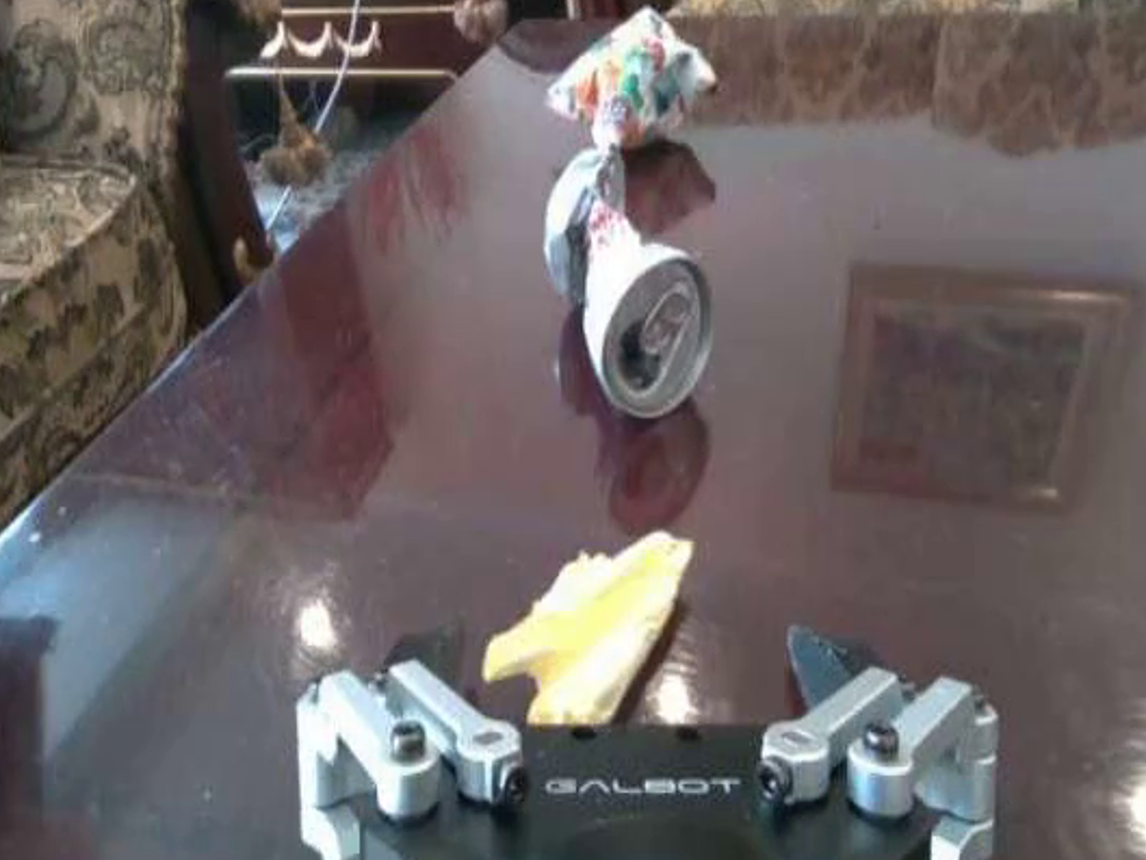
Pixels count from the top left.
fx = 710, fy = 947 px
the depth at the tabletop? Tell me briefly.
Maybe 44.5cm.

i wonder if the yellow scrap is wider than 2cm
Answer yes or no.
Yes.

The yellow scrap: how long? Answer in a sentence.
It comes to about 6.9cm.

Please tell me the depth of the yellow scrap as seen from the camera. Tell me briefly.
Approximately 22.1cm.

